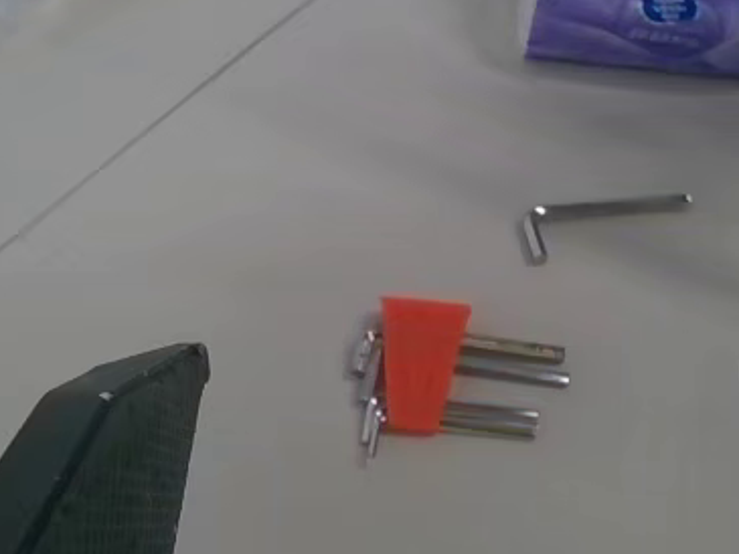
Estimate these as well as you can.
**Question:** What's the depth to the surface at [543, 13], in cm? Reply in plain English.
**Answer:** The surface at [543, 13] is at a depth of 36.7cm.

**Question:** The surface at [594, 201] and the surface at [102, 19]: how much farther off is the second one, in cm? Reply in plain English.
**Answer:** How much farther the surface at [102, 19] is than the surface at [594, 201] from the camera: 10.2cm.

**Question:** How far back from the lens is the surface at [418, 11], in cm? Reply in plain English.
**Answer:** Looking through the camera, the surface at [418, 11] is about 41.9cm away.

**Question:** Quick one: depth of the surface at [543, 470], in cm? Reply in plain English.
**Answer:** The surface at [543, 470] sits 23.0cm from the camera.

